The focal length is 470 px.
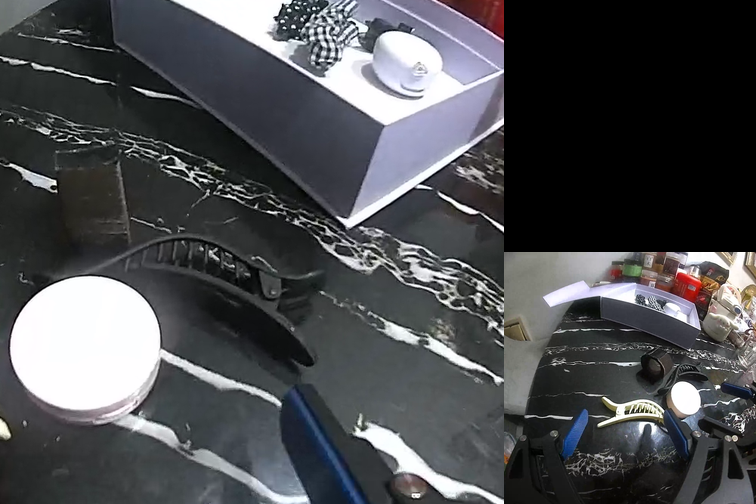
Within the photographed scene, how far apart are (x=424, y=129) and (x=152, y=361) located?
0.166m

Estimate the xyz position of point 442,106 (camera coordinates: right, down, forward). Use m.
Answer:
(0.098, -0.070, 0.210)

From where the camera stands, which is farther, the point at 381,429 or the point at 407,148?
the point at 407,148

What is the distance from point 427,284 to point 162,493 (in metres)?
0.148

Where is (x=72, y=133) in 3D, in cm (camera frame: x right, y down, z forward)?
(-9.8, -6.7, 23.9)

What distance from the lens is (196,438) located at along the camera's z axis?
15.0cm

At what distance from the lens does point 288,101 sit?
21.4 cm

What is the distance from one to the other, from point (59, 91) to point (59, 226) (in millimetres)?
121

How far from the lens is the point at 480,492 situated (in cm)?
15.1

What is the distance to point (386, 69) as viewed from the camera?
0.297 metres

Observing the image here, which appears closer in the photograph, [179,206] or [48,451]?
[48,451]

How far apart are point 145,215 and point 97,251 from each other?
3.0 centimetres

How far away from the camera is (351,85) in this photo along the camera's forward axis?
0.306 meters

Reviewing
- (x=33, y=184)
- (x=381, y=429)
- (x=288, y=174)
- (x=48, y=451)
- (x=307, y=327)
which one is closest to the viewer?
(x=48, y=451)

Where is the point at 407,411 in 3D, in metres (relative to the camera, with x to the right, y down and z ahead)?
(0.064, 0.060, 0.169)

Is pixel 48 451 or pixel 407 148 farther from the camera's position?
pixel 407 148

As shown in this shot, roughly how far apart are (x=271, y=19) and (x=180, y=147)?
0.644ft

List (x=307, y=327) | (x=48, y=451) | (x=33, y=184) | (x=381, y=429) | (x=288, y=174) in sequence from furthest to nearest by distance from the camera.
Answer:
(x=288, y=174), (x=33, y=184), (x=307, y=327), (x=381, y=429), (x=48, y=451)

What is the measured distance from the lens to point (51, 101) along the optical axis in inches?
10.15

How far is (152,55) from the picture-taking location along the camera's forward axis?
0.934 feet

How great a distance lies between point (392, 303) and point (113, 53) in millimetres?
250

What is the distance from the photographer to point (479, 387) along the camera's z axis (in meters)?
0.180

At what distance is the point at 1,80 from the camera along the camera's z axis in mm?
270
